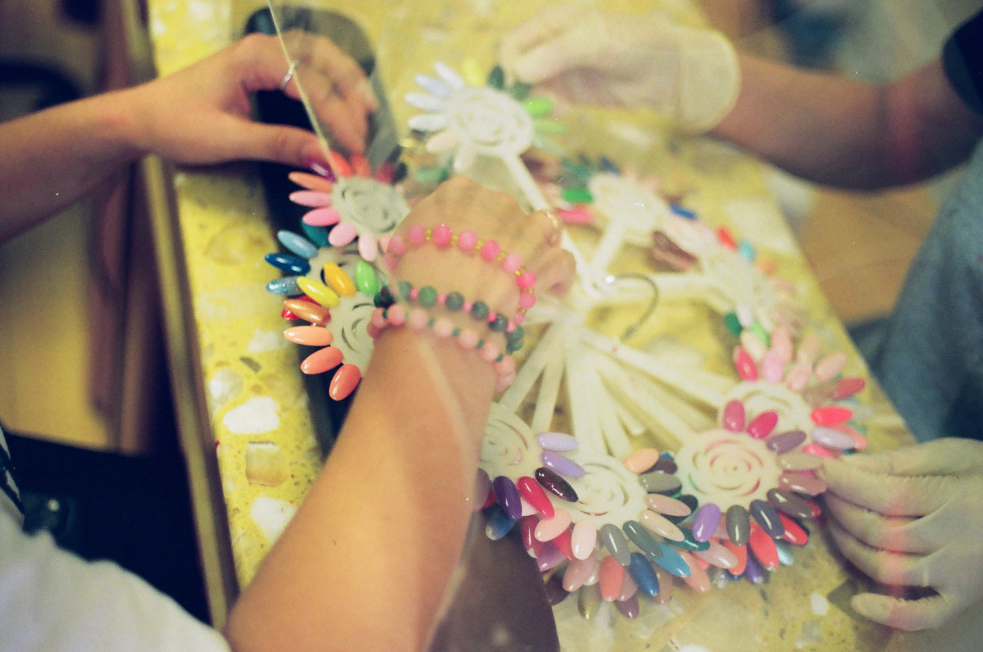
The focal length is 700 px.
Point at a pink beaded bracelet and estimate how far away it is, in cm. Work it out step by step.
Location: (467, 246)
Edge pixels: (392, 236), (534, 281)
Span in pixels = sqrt((534 - 392)^2 + (281 - 236)^2) = 149 px
Physical span: about 6.8 cm
Depth = focal length * physical span / span in pixels = 700 * 6.8 / 149 = 31.9 cm
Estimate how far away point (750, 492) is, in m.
0.355
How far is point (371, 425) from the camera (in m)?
0.298
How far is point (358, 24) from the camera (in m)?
0.417
